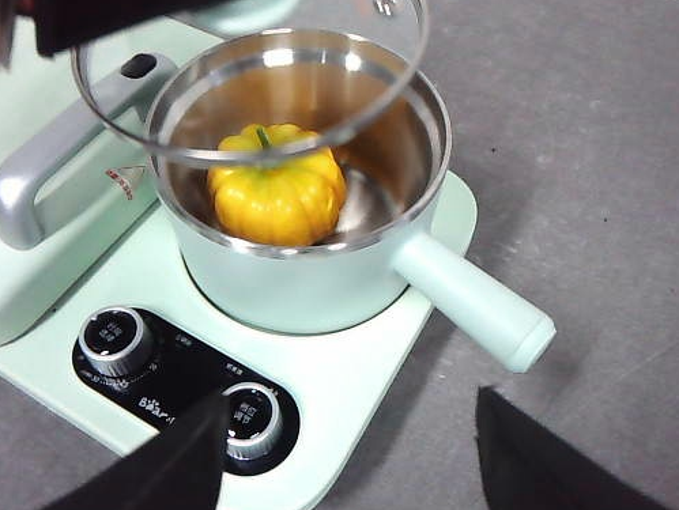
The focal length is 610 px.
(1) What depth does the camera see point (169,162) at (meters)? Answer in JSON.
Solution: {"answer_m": 0.320}
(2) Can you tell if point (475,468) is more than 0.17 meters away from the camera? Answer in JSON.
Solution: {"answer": true}
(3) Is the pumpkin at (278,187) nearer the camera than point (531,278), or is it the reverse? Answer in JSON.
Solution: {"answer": "pumpkin at (278,187)"}
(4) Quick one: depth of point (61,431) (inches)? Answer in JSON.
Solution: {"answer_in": 14.6}
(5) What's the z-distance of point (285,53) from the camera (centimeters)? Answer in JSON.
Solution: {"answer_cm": 36.3}
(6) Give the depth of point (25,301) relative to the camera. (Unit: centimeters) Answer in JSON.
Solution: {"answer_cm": 33.3}
